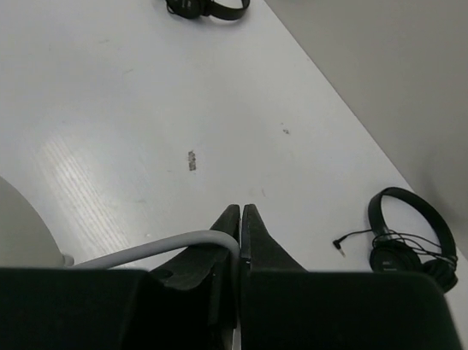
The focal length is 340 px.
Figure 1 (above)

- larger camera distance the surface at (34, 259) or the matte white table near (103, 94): the matte white table near (103, 94)
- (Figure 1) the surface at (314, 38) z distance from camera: 23 inches
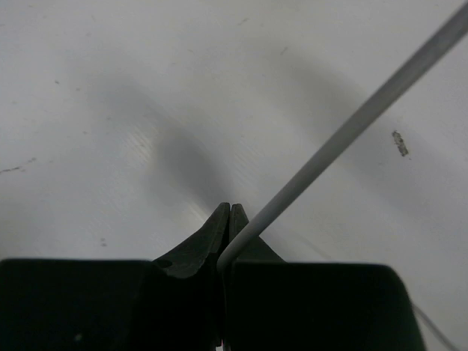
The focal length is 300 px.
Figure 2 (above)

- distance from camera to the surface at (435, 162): 13 inches
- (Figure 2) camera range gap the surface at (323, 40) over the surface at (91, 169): 2 inches
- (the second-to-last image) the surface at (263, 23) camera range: 25 inches
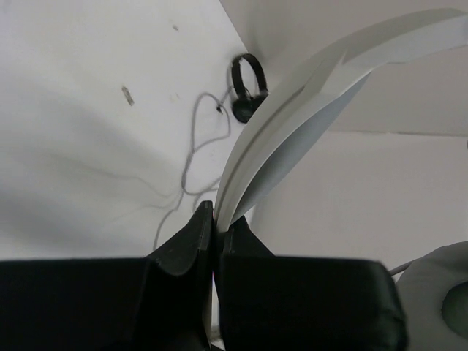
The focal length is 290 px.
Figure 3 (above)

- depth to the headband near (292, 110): 4 inches
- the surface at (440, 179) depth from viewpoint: 31 inches
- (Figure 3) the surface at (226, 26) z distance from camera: 25 inches
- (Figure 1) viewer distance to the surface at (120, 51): 21 inches
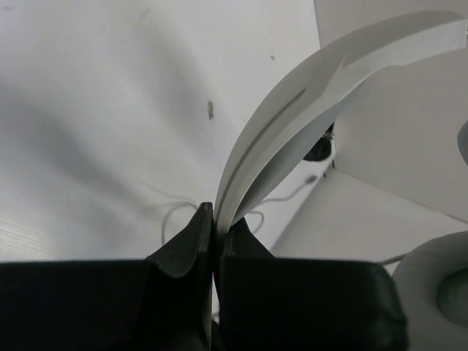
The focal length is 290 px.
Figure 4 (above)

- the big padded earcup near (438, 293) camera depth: 7 inches
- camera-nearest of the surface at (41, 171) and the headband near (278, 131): the headband near (278, 131)
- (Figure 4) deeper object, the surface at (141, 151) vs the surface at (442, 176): the surface at (442, 176)
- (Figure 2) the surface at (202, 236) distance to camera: 4 inches
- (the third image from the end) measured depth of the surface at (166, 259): 3 inches
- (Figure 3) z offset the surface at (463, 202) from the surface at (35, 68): 16 inches
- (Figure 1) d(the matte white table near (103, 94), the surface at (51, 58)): 4 inches
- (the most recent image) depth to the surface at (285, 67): 22 inches
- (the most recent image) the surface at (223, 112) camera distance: 20 inches
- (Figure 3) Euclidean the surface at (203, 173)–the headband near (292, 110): 22 inches
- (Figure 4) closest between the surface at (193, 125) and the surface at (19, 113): the surface at (19, 113)
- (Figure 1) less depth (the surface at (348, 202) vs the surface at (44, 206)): the surface at (44, 206)
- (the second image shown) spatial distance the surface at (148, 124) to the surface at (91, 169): 3 inches
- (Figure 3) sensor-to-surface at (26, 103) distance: 13 inches
